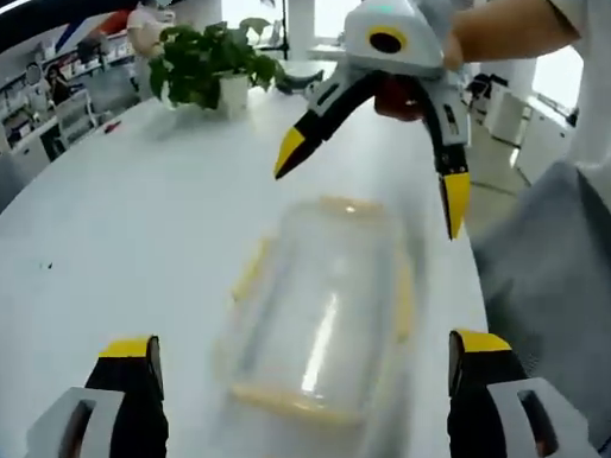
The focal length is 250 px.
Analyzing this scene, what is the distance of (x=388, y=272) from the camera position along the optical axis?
0.26 metres

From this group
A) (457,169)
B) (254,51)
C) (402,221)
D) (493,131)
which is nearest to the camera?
(457,169)

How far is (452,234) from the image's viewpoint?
6.47 inches

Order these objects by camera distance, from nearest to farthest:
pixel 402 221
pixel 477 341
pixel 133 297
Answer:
pixel 477 341 < pixel 133 297 < pixel 402 221

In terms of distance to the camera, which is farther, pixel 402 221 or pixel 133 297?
pixel 402 221

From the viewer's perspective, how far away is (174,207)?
0.34m

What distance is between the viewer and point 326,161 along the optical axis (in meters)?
0.43

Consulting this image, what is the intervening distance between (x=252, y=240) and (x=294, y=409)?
194mm

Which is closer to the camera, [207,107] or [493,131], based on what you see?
[207,107]

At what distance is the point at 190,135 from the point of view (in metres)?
0.53

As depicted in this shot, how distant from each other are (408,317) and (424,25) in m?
0.25

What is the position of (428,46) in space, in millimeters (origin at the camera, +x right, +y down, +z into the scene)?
(85, -124, 123)

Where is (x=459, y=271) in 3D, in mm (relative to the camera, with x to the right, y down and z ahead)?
(183, 52, 258)

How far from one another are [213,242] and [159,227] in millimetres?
95

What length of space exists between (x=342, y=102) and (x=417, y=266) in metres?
0.19

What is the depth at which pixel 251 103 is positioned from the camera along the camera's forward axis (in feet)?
2.29

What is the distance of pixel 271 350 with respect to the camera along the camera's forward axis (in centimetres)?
20.2

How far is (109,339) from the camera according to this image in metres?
0.19

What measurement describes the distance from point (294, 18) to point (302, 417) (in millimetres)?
5957

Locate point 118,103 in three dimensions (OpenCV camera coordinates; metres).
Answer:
(-2.231, -1.468, 2.101)

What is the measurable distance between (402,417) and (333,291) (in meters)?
0.14

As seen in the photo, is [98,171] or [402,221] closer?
[402,221]

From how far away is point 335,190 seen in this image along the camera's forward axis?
36.7 centimetres
